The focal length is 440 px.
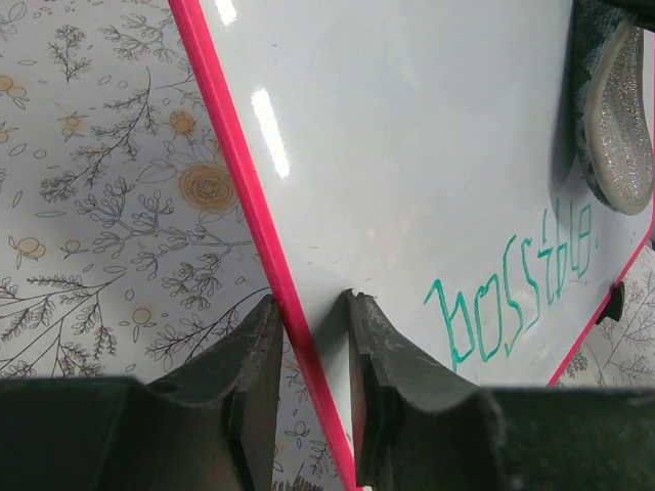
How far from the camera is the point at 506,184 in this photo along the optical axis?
0.653 ft

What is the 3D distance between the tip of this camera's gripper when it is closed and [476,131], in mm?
95

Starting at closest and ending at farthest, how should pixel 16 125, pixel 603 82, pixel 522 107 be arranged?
pixel 522 107 < pixel 603 82 < pixel 16 125

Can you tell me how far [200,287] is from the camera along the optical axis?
0.26 m

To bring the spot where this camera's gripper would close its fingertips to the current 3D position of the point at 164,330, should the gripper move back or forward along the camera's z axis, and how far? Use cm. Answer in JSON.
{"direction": "forward", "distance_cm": 8.7}

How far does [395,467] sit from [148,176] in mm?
259

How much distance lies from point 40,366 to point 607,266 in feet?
1.21

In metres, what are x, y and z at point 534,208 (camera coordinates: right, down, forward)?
(0.106, -0.019, 0.224)

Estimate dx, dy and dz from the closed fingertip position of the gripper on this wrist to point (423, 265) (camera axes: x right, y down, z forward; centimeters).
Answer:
(3.9, -1.3, 1.7)

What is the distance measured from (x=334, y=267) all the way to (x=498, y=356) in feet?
0.42

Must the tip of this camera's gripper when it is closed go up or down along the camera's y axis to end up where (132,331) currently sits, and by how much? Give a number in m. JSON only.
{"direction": "down", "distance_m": 0.025}

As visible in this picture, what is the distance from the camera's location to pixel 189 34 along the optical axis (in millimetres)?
100

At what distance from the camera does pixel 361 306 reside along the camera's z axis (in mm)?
133

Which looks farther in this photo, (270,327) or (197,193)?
(197,193)

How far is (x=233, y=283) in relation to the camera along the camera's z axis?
26.5 centimetres

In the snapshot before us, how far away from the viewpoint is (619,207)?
0.24 metres

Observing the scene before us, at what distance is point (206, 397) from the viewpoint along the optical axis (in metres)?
0.07

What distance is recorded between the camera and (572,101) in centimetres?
23.9

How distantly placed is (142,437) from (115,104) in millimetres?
306

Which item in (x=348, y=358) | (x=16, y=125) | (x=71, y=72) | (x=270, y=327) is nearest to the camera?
(x=270, y=327)

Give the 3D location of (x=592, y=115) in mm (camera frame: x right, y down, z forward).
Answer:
(140, -69, 231)

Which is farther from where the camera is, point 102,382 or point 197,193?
point 197,193

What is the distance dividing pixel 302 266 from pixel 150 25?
1.009 ft

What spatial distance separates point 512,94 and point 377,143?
0.09m

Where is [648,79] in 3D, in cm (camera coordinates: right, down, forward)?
(24.1, -12.5, 32.8)

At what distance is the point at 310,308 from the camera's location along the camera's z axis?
0.434 feet

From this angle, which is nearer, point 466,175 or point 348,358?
point 348,358
